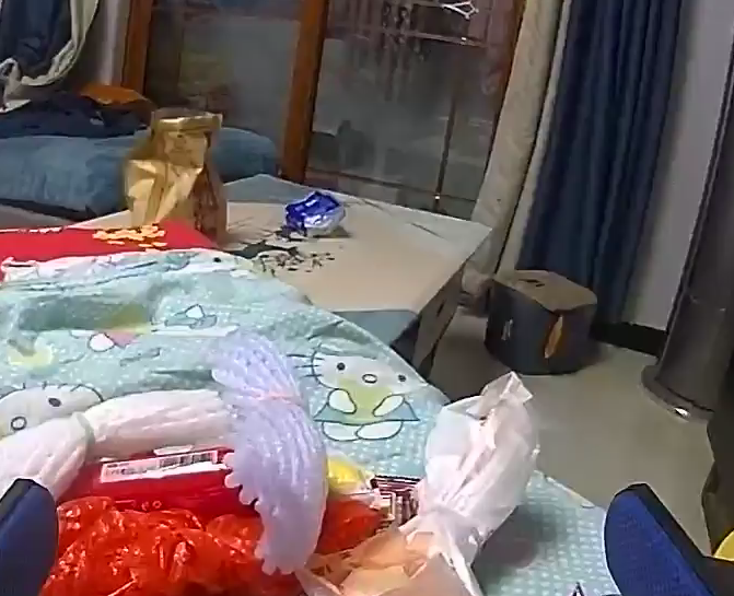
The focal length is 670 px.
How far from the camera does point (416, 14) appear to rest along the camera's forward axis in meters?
2.472

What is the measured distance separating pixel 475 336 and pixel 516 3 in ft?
4.179

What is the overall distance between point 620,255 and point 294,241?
127.4cm

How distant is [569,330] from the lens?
1.947 meters

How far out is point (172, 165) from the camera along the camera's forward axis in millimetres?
1127

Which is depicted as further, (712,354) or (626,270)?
(626,270)

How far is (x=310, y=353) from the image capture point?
0.472 m

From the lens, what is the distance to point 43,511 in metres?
0.095

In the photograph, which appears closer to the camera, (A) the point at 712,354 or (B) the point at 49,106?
(A) the point at 712,354

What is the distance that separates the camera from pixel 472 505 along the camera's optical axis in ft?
0.979

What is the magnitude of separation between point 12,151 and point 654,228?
2.122m

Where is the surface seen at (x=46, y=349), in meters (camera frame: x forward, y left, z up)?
(0.437, 0.226, -0.036)

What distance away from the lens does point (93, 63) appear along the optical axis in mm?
2645

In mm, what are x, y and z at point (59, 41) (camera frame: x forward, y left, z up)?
(2407, 1248, 1061)

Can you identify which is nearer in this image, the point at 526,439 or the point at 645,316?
the point at 526,439

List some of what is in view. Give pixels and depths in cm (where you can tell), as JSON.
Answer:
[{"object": "knotted clear plastic bag", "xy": [437, 550]}, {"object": "orange-red plastic bag", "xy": [143, 559], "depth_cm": 22.7}]

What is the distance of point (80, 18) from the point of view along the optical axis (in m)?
2.420

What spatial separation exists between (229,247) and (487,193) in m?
1.170
